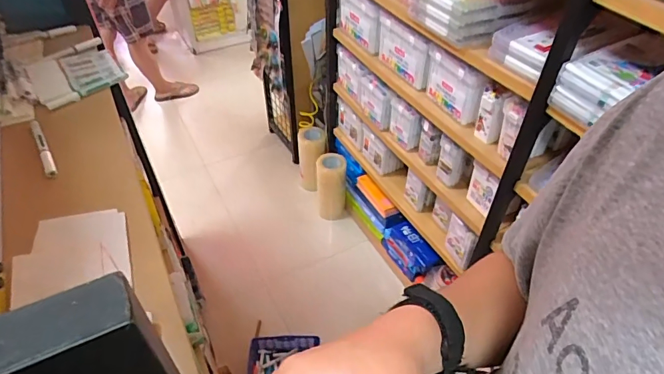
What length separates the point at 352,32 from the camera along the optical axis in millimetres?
1516

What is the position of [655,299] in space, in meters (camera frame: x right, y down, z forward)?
(0.151, 0.052, 0.205)

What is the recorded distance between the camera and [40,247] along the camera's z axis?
49.8cm

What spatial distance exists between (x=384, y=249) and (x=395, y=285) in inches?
5.75

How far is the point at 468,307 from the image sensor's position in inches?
15.82

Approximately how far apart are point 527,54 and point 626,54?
0.575ft

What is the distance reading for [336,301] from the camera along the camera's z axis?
172.5cm

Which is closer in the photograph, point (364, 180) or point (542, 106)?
point (542, 106)

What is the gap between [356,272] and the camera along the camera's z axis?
1.797 metres

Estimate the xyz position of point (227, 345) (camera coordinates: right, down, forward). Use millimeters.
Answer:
(-367, 556, 1555)

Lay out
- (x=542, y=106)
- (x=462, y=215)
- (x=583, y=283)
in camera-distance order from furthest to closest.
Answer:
(x=462, y=215) > (x=542, y=106) > (x=583, y=283)

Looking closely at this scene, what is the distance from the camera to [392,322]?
0.975 ft

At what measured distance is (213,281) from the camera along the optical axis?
1.707m

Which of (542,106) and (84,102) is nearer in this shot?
(84,102)

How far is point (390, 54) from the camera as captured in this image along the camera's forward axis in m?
1.392

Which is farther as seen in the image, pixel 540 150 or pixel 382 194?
pixel 382 194

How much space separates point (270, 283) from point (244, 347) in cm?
27.1

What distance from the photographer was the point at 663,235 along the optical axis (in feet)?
0.709

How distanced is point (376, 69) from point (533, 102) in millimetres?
710

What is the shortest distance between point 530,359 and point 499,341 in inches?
4.80

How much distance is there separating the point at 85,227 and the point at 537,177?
906 millimetres

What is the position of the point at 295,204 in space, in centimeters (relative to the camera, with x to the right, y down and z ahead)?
(-16.7, 8.1, 203.7)

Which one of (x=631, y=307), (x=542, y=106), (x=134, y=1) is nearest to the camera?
(x=631, y=307)
